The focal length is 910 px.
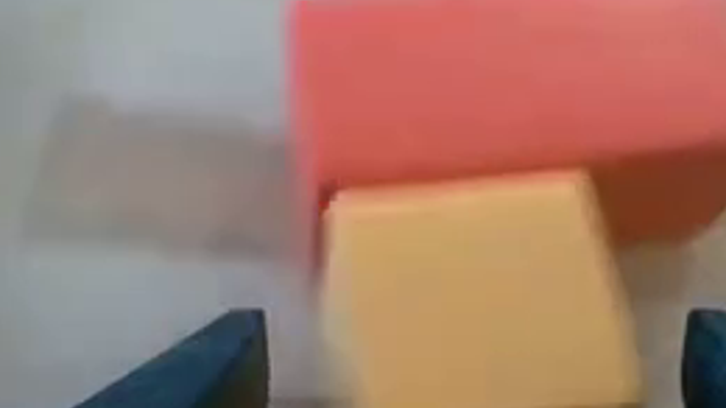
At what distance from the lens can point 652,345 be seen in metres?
0.133

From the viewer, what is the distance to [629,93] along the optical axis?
11.7 centimetres

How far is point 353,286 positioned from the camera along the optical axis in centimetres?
10.3

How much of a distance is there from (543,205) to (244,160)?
0.054 metres

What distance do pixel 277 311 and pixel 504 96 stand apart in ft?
0.147

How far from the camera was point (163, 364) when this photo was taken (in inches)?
3.50

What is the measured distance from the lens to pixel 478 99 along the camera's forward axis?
115 mm

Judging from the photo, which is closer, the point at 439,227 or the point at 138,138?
the point at 439,227

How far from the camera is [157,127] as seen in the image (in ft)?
0.475

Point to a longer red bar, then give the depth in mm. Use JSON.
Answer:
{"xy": [523, 93], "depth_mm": 116}

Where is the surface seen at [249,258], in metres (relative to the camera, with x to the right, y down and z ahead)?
(-0.017, 0.008, 0.135)

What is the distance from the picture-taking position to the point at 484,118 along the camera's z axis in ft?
0.374

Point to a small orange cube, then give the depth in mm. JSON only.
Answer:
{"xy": [478, 328], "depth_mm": 101}

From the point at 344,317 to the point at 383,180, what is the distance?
0.71 inches

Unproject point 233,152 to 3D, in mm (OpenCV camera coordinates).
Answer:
(-20, -8, 143)

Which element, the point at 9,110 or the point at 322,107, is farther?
the point at 9,110

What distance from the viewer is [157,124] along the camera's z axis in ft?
0.476

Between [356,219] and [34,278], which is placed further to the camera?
[34,278]

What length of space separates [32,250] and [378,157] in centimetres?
5.6
